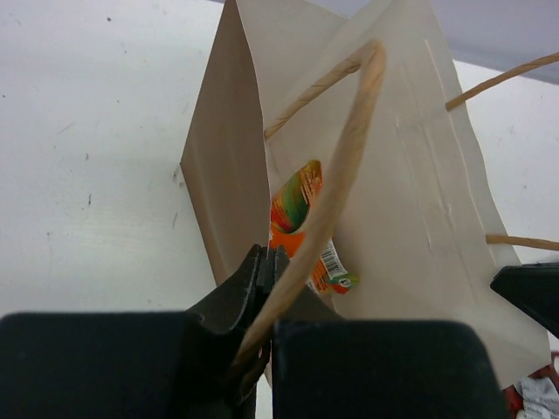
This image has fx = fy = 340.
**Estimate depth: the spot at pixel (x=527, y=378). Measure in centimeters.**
about 35 cm

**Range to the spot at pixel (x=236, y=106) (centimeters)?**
about 18 cm

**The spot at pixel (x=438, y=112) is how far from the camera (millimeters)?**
about 203 mm

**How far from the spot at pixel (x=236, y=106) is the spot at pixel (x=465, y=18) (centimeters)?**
about 43 cm

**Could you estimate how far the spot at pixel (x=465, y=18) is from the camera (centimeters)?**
about 45 cm

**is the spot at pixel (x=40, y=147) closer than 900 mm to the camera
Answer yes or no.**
yes

